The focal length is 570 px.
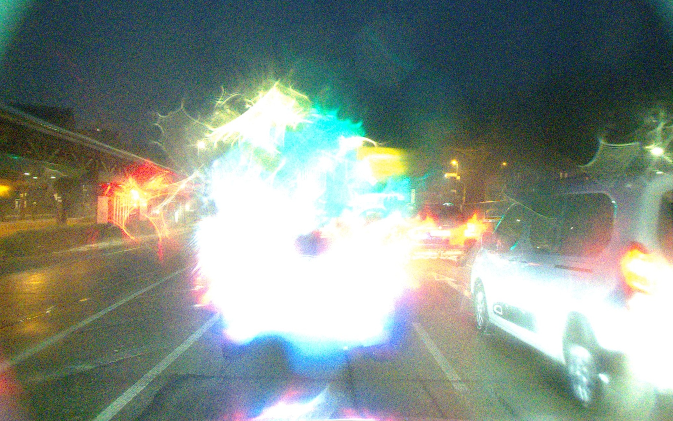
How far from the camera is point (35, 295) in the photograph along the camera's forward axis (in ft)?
33.1

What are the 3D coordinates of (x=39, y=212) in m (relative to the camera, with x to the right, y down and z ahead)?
(-29.64, 0.53, 55.47)

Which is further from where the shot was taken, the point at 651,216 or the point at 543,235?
the point at 543,235

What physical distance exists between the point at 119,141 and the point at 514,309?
3954 cm

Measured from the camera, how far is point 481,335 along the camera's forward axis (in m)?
7.04

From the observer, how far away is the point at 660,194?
12.3 feet

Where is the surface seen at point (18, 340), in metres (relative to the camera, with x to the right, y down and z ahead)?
(-3.74, 1.47, 6.53)

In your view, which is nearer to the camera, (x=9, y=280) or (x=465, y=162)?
(x=9, y=280)

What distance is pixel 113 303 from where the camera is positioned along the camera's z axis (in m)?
9.02

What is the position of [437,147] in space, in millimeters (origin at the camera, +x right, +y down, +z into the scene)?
(8068, -4798, 47916)

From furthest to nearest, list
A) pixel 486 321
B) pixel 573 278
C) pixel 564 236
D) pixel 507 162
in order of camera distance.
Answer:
pixel 507 162 > pixel 486 321 > pixel 564 236 > pixel 573 278

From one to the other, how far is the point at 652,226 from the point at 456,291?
7.60 m

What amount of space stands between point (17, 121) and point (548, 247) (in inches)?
770

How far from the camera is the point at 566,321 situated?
187 inches

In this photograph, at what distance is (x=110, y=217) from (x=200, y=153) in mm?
18356

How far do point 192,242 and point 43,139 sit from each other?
13.4 meters

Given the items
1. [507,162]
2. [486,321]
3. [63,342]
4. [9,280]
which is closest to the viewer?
[63,342]

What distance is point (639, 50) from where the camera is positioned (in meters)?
3.56

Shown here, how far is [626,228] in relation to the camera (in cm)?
376

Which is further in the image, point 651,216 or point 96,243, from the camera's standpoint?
point 96,243

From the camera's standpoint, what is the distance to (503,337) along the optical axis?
6.91 metres

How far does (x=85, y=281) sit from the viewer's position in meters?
11.9

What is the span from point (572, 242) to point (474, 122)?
43698 millimetres
